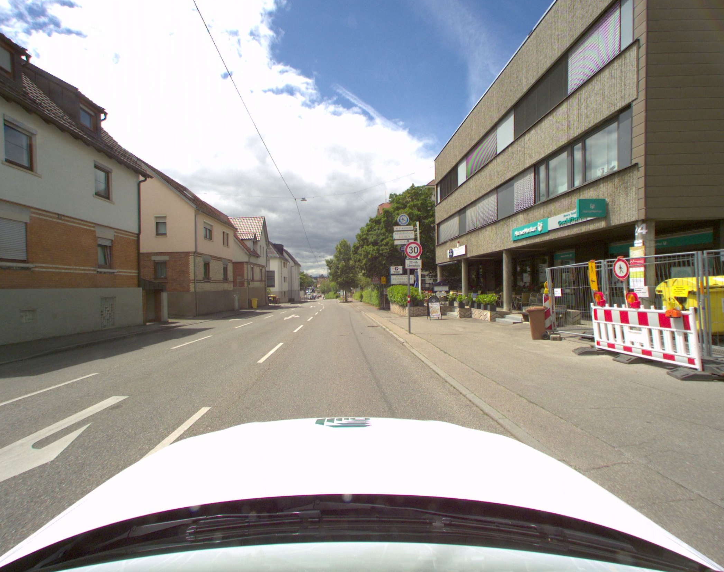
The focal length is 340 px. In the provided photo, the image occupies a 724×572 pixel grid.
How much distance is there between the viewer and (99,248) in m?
14.0

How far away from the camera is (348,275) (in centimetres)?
5801

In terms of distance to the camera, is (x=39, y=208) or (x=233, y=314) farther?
(x=233, y=314)

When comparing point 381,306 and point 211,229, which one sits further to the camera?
point 381,306

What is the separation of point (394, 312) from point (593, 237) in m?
14.0

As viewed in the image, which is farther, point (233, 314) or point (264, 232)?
point (264, 232)

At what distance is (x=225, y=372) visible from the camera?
6.47 metres

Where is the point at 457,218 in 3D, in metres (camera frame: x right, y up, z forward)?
(6.04, 4.29, 22.18)

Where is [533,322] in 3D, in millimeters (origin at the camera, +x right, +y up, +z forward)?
(4827, -1041, 9952)

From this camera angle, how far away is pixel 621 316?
23.5 feet

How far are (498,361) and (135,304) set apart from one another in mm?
16297

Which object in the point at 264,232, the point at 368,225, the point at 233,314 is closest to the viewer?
the point at 233,314

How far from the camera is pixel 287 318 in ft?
68.5

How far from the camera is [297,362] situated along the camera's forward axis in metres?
7.52

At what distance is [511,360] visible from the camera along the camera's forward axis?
734 cm

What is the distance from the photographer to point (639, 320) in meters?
6.76

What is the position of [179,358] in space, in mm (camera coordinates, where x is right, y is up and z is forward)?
(-4512, -1756, 7951)

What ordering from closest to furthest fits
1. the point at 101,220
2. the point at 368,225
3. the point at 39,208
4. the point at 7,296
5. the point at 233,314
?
the point at 7,296, the point at 39,208, the point at 101,220, the point at 233,314, the point at 368,225

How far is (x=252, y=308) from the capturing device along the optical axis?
36.6m

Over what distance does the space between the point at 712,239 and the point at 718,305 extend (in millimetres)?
2845

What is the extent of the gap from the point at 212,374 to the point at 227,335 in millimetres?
6334

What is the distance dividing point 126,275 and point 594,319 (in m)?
17.9

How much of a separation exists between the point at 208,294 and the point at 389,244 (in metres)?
14.5
